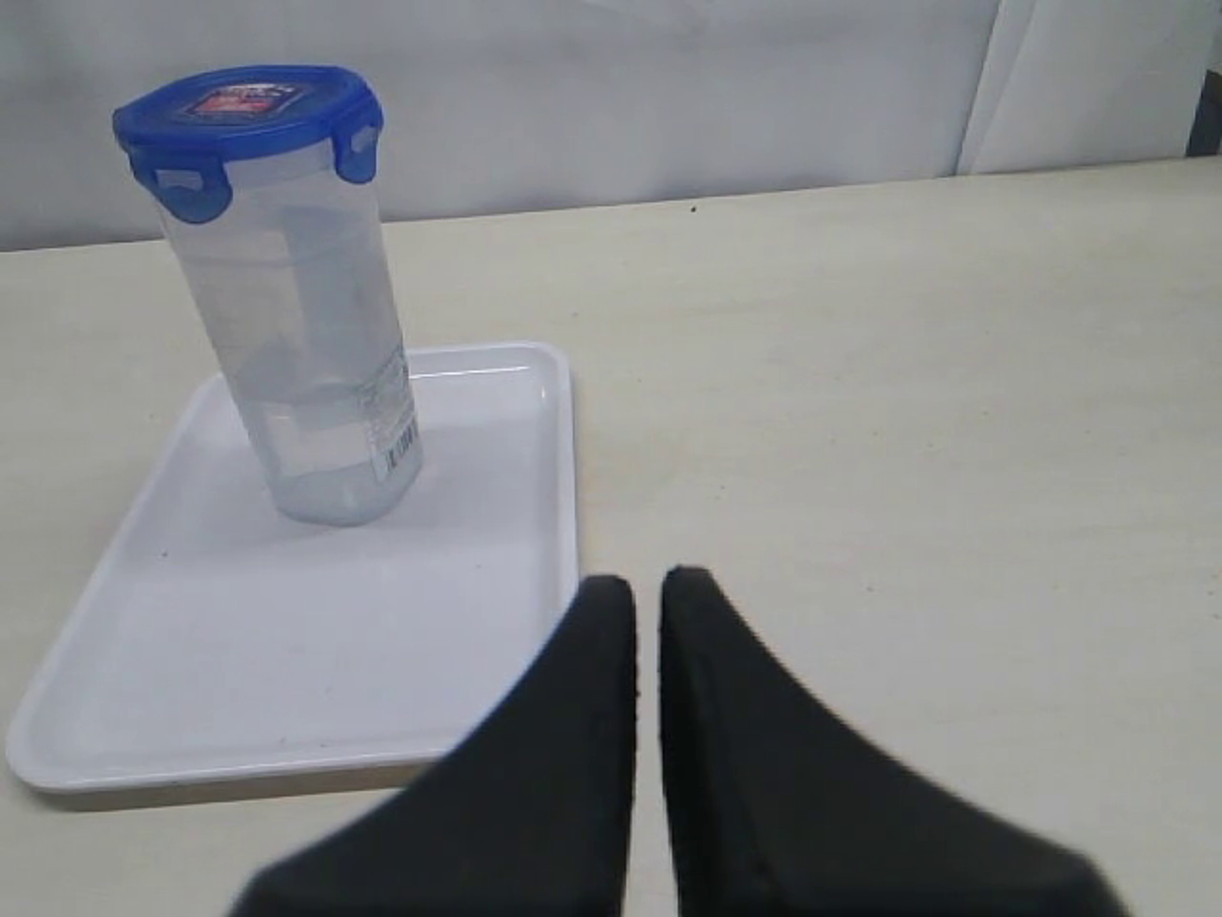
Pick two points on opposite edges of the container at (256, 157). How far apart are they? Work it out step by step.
True size ≈ 18.5 cm
Opposite edges: (226, 72), (405, 489)
Apparent size = sqrt((405 - 226)^2 + (489 - 72)^2) = 454 px
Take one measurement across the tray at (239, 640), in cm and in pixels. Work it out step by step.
True size ≈ 19.6 cm
Opposite edges: (89, 586), (576, 543)
Apparent size = sqrt((576 - 89)^2 + (586 - 543)^2) = 489 px
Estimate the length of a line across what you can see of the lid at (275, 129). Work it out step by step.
True size ≈ 8.2 cm
Opposite edges: (132, 165), (377, 105)
Apparent size = sqrt((377 - 132)^2 + (165 - 105)^2) = 252 px
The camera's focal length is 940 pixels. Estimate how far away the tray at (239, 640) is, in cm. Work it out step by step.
Distance = focal length * true size / apparent size = 940 * 19.6 / 489 = 37.7 cm
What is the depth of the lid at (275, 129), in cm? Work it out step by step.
Distance = focal length * true size / apparent size = 940 * 8.2 / 252 = 30.6 cm
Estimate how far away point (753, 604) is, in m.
0.368
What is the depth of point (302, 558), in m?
0.405
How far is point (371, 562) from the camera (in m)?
0.401
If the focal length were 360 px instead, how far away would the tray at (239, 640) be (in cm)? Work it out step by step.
Distance = focal length * true size / apparent size = 360 * 19.6 / 489 = 14.4 cm
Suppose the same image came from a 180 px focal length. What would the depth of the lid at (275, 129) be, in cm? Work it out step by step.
Distance = focal length * true size / apparent size = 180 * 8.2 / 252 = 5.9 cm
